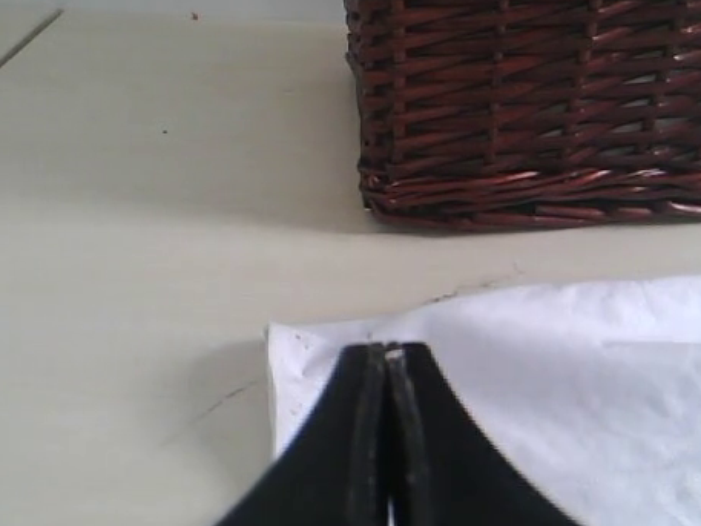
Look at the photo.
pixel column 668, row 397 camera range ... 33 centimeters.
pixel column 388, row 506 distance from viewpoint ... 10 centimeters.
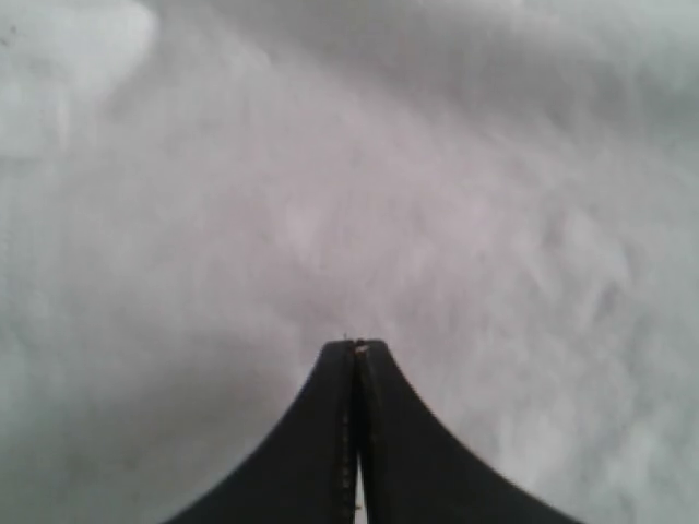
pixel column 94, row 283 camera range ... 14 centimeters.
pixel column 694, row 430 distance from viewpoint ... 15 centimeters.
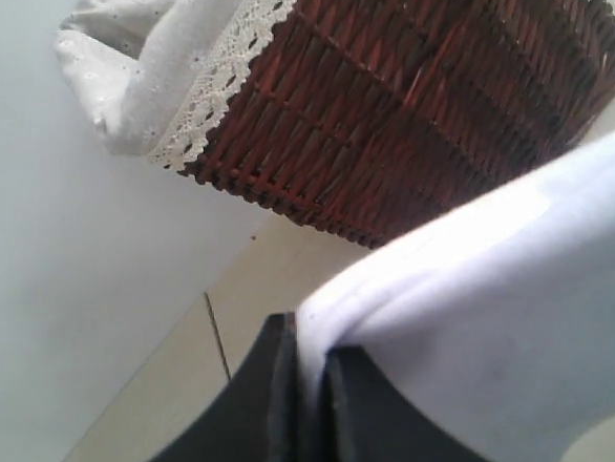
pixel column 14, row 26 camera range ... 47 centimeters.
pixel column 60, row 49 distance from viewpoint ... 41 centimeters.
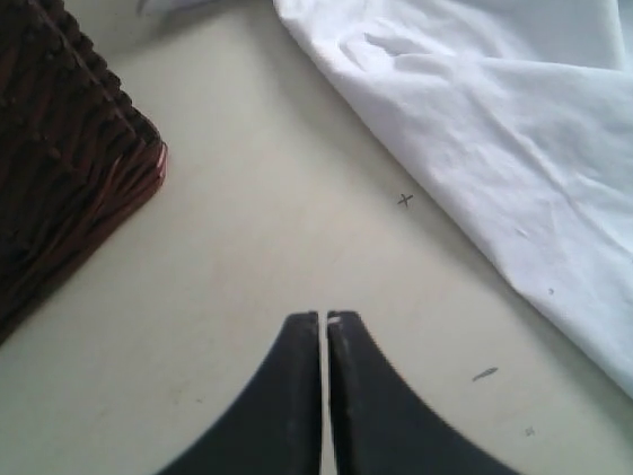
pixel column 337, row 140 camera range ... 35 centimeters.
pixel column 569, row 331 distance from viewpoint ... 28 centimeters.
